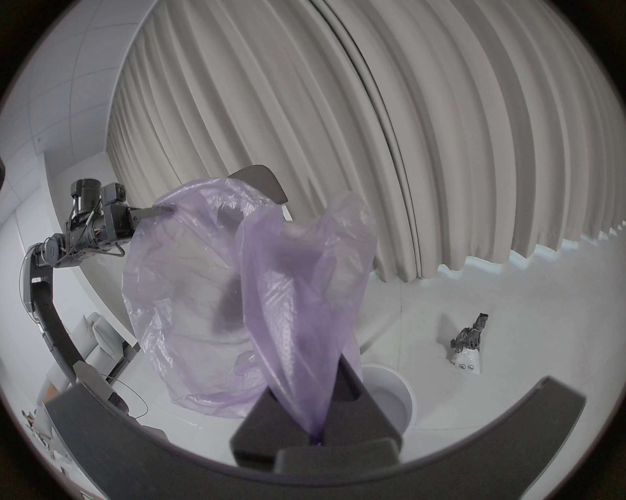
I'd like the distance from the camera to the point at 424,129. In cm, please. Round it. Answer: approx. 49 cm
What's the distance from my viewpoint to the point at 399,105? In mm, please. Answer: approx. 427 mm
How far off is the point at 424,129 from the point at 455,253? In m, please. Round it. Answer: approx. 0.56 m
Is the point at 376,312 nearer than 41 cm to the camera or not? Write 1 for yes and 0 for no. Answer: 0
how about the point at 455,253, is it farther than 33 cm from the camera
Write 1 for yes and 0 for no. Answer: 1
